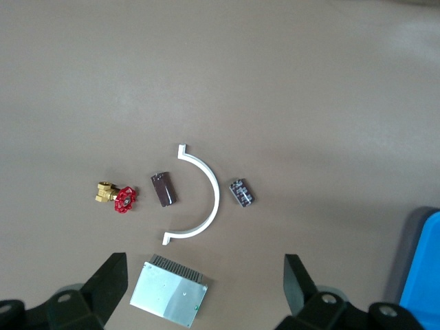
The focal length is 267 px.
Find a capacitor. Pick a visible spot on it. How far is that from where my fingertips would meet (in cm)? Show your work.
Where the fingertips would meet: pixel (205, 268), depth: about 16.4 cm
Capacitor: pixel (163, 189), depth: about 50.3 cm
Ahead = object depth - fingertip depth = 50.3 - 16.4 = 33.9 cm
Right of the fingertips: about -10.1 cm
Down from the fingertips: about -2.2 cm
Total distance = sqrt(ahead^2 + right^2 + down^2) = sqrt(33.9^2 + (-10.1)^2 + (-2.2)^2) = 35.4 cm
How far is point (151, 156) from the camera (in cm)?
51.6
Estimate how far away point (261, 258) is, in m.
0.533
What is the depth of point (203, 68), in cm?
48.7
